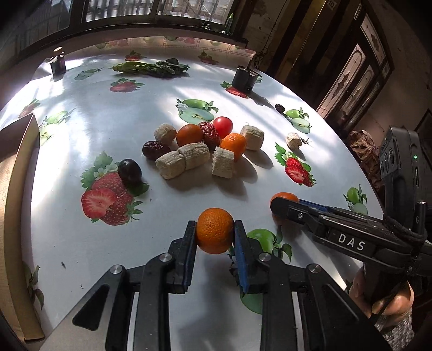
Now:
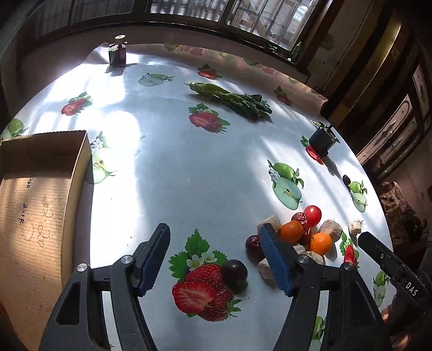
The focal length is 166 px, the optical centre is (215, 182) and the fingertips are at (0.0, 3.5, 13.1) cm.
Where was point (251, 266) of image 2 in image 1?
[153, 171]
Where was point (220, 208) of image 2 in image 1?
[125, 134]
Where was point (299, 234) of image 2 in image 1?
[196, 134]
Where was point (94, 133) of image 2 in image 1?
[41, 119]
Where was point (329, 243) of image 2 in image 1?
[240, 139]
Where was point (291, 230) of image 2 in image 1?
[187, 132]
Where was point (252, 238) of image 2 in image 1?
[146, 143]
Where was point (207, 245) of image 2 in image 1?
[111, 159]
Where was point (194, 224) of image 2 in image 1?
[103, 148]
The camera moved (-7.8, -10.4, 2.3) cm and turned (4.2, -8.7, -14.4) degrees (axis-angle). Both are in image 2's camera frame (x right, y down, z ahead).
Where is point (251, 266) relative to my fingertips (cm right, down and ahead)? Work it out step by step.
Match in image 1: (153, 171)
Lens distortion: too large to triangulate
Depth ≈ 16.0 cm
Right of the camera ≈ 3.9 cm
Down from the camera ≈ 9.1 cm
From the fingertips = (right, down, depth) - fingertips = (3.9, 9.1, 16.0) - (0.0, 3.5, 13.1) = (3.9, 5.6, 2.9) cm
If I closed now, would that point be between the fingertips? no
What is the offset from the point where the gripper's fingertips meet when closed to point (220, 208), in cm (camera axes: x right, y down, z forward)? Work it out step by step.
Match in image 1: (125, 134)
Lens distortion: too large to triangulate
Depth ≈ 18.9 cm
Right of the camera ≈ 0.5 cm
Down from the camera ≈ 3.1 cm
From the fingertips = (right, down, depth) - fingertips = (0.5, 3.1, 18.9) - (0.0, 3.5, 13.1) = (0.5, -0.4, 5.8) cm
If I closed now, would that point be between the fingertips? no
